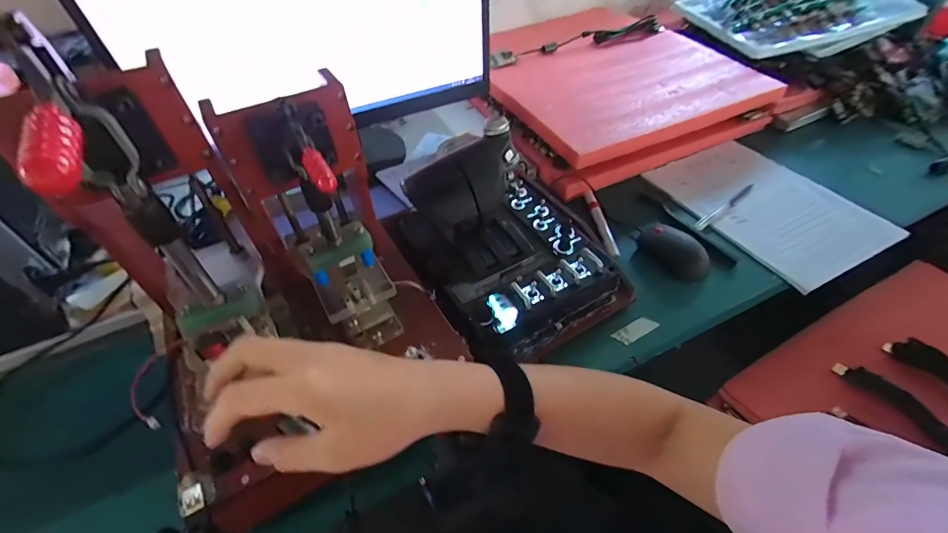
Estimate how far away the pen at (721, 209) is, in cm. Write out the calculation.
Edge pixels: (695, 229), (754, 185)
Real size across the line of sight ≈ 11.1 cm
Size in pixels = √((754 − 695)² + (229 − 185)²) = 74 px
Focal length ≈ 420 px
Depth = focal length × real size / size in pixels = 420 × 11.1 / 74 = 63.0 cm
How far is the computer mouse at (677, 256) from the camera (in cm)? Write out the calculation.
Edge pixels: (646, 225), (705, 277)
Real size across the line of sight ≈ 10.7 cm
Size in pixels = √((705 − 646)² + (277 − 225)²) = 79 px
Depth = focal length × real size / size in pixels = 420 × 10.7 / 79 = 56.9 cm
